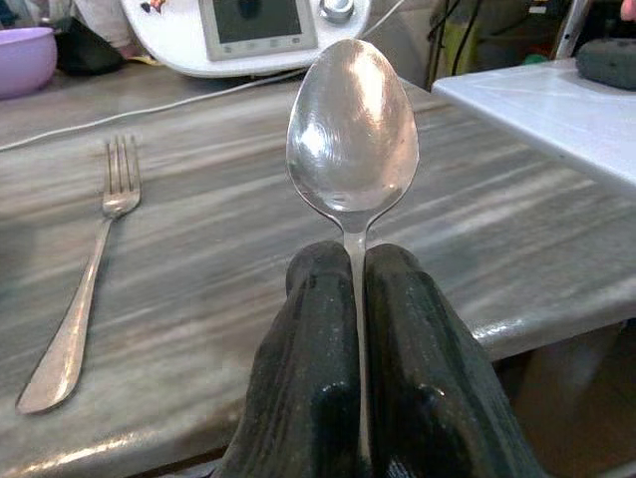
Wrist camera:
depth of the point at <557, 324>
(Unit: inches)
I'd estimate 6.3 inches.
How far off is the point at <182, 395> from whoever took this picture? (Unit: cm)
Approximately 14.1 centimeters.
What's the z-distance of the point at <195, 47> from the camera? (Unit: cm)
Around 43.0 centimeters.
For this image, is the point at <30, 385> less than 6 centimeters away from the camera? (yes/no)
no
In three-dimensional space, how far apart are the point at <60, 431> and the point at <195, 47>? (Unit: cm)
Approximately 40.2 centimeters.
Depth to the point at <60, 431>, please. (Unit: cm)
13.4 centimeters.
